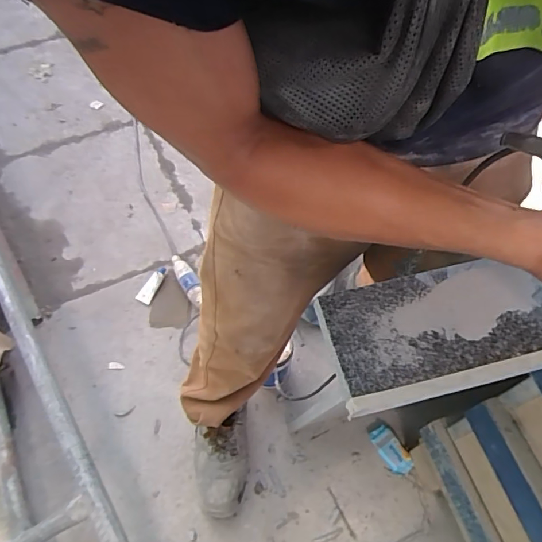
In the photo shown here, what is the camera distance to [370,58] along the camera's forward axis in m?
0.245

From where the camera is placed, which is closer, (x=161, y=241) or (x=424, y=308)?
(x=424, y=308)

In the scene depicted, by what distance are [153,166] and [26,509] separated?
956 mm

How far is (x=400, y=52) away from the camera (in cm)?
24.0

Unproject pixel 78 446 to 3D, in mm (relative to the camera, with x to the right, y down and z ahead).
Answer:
(-375, 342, 873)

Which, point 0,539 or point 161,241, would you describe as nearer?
point 0,539

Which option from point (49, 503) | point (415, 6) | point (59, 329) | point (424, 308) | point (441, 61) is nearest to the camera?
point (415, 6)

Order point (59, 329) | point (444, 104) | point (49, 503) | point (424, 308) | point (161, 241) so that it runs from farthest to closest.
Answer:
point (161, 241)
point (59, 329)
point (49, 503)
point (424, 308)
point (444, 104)

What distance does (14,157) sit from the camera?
134.4 centimetres

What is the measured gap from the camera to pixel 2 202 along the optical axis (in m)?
1.260

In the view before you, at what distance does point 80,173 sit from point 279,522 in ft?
3.636

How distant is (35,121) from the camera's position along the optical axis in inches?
55.94

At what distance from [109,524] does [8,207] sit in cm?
92.0

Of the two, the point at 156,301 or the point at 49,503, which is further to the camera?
the point at 156,301

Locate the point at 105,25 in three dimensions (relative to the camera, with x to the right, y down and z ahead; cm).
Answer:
(-8.5, -12.6, 22.9)

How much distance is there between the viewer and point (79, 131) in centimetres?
143.1

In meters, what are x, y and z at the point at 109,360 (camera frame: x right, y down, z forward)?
(-0.402, 0.222, 1.113)

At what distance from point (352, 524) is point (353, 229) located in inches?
33.20

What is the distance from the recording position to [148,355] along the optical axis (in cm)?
112.6

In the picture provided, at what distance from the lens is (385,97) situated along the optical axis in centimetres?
26.6

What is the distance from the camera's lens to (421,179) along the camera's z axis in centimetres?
32.1

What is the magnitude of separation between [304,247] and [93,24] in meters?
0.364

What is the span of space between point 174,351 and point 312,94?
942 mm
